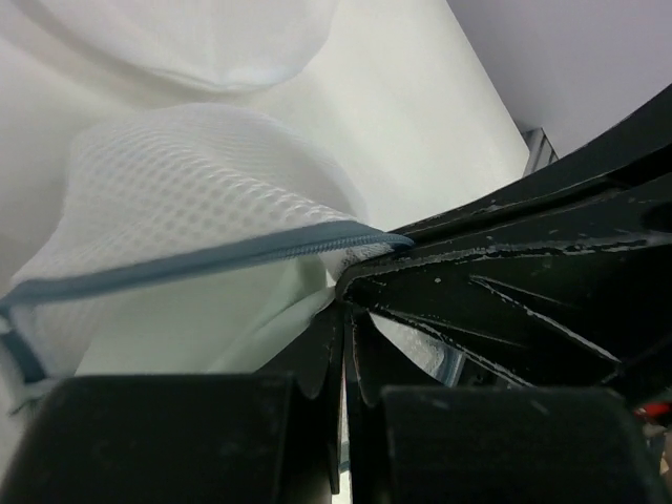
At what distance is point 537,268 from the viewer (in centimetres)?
10.3

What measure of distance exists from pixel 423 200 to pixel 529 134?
0.953 feet

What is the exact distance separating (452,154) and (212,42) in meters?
0.273

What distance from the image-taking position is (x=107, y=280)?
0.106 m

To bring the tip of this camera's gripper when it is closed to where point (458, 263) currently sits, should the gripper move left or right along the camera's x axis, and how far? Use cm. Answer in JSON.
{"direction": "right", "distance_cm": 3.0}

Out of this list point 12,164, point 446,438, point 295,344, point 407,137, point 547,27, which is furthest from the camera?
point 547,27

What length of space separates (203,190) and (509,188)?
3.36 inches

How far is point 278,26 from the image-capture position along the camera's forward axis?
25.0 centimetres

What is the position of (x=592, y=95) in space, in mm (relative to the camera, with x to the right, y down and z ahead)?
(310, -194, 500)

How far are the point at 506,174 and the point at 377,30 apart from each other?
238 mm

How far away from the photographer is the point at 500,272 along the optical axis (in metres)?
0.107

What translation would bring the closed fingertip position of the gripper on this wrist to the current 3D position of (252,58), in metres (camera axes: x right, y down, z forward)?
(-0.052, -0.131, 0.086)

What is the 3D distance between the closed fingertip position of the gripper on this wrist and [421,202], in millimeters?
253

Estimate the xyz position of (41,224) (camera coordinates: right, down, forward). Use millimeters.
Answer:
(-144, -14, 194)

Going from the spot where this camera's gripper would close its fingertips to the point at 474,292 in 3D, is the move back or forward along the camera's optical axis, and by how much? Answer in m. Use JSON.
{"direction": "back", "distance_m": 0.037}

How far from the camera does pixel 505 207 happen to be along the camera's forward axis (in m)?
0.112

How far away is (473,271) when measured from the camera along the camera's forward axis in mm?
109

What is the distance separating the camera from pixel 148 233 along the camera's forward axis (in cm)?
10.8

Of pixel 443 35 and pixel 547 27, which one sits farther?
pixel 547 27

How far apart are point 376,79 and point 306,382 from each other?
1.091ft

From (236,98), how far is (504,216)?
212 millimetres

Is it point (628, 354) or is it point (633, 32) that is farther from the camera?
point (633, 32)

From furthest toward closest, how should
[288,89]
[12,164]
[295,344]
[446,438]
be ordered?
[288,89] → [12,164] → [295,344] → [446,438]

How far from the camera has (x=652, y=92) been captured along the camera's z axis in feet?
1.545

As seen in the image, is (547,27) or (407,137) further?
(547,27)

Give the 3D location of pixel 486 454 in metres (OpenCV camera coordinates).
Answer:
(0.011, 0.015, 0.030)

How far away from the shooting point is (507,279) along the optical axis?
0.107 m
